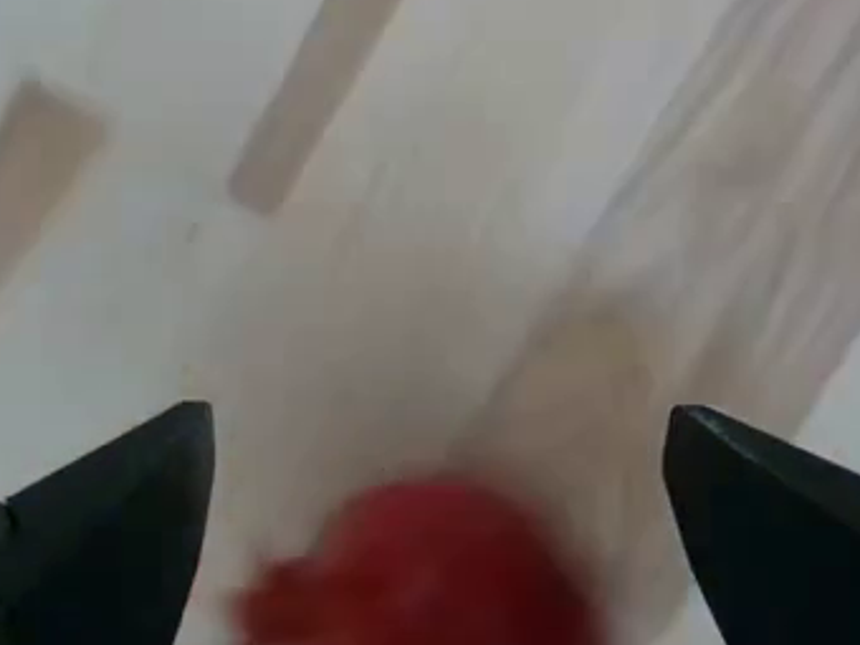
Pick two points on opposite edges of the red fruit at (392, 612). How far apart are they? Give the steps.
Real span ≈ 5.7 cm
Endpoints: (236, 612), (598, 612)
Span in the image = 598 − 236 = 362 px
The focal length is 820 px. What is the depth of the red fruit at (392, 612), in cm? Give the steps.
Depth = focal length × real span / span in the image = 820 × 5.7 / 362 = 12.9 cm
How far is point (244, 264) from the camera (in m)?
0.12
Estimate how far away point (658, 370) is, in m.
0.13
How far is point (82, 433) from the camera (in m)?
0.13
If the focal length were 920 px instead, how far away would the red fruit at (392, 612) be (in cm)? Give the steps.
Depth = focal length × real span / span in the image = 920 × 5.7 / 362 = 14.5 cm
